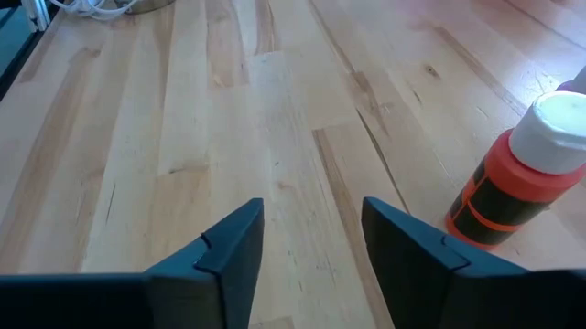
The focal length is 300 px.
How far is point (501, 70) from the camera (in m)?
0.273
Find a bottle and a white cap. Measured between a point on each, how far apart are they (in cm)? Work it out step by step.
Bottle: at (532, 167), depth ~ 12.0 cm
White cap: at (548, 136), depth ~ 10.9 cm
Offset in the image plane ~ 1.2 cm
Depth offset = 12.0 - 10.9 = 1.1 cm
Straight-line distance = sqrt(offset in the image plane**2 + depth offset**2) = sqrt(1.2**2 + 1.1**2) = 1.6 cm
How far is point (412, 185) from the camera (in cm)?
21.0
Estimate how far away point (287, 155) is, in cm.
23.8
